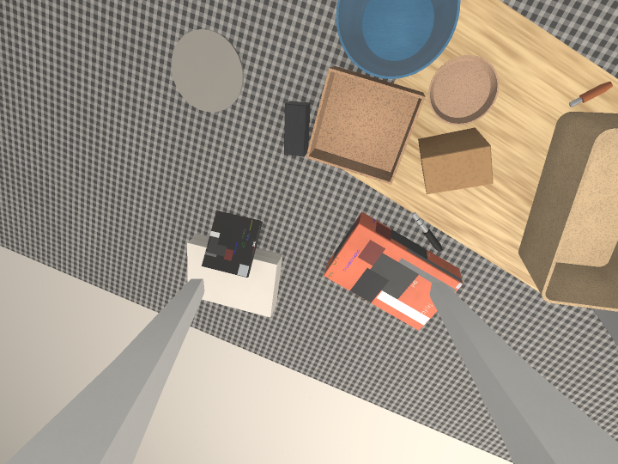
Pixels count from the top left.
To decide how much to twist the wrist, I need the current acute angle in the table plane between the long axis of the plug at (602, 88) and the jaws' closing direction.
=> 36°
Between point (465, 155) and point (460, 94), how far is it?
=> 0.093 meters
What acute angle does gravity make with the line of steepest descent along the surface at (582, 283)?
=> 0°
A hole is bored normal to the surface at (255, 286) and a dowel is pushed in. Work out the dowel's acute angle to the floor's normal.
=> 0°
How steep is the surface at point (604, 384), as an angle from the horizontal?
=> 0°
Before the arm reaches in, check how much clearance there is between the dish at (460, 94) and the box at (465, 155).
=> 0.009 meters
